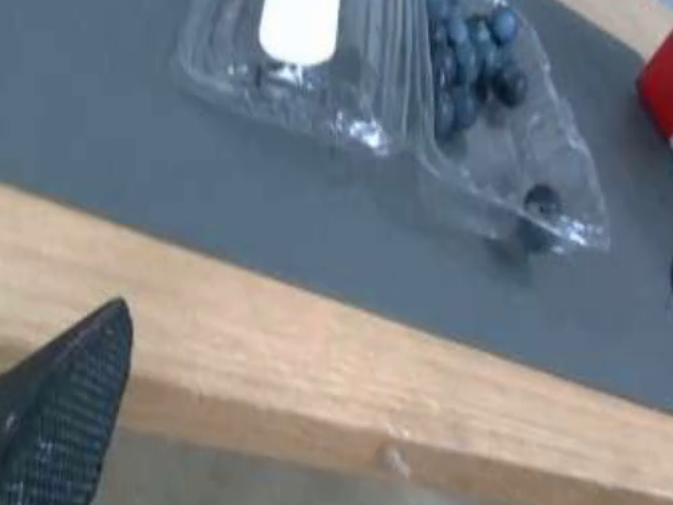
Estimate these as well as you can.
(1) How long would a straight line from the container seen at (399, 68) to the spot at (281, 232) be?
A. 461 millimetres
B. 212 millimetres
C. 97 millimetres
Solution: C
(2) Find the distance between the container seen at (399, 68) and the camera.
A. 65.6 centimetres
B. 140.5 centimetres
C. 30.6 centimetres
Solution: C
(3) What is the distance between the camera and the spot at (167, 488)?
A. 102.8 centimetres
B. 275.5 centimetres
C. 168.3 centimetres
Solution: A
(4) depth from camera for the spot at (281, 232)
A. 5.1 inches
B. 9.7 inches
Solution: B
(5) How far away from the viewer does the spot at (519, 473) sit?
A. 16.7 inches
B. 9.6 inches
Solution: B
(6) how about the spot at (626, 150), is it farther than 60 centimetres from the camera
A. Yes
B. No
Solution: B
